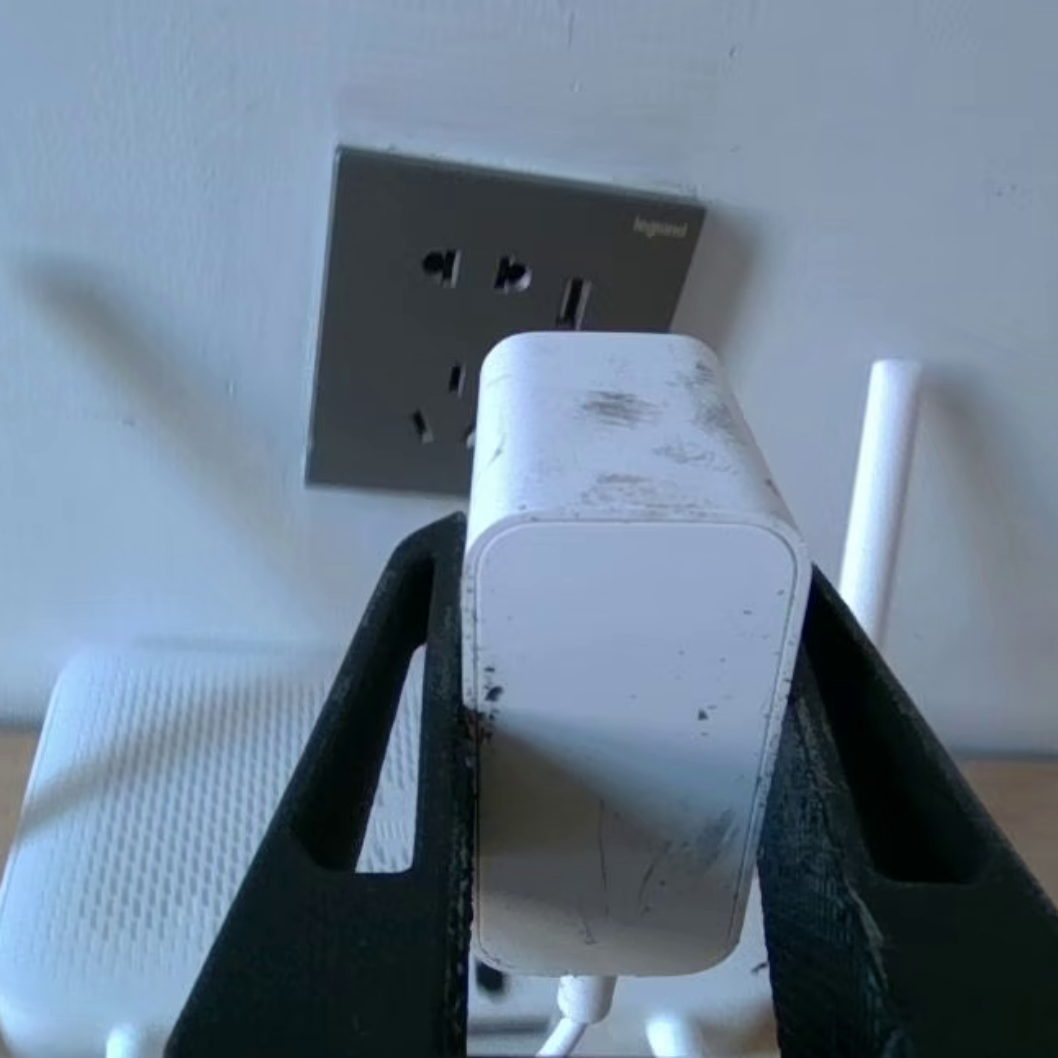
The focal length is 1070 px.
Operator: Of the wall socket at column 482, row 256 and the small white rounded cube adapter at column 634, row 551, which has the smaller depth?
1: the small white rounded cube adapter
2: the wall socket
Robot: 1
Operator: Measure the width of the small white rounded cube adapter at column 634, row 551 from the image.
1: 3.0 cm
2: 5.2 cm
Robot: 1
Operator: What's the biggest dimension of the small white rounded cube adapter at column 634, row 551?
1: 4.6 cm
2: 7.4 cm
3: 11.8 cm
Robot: 2
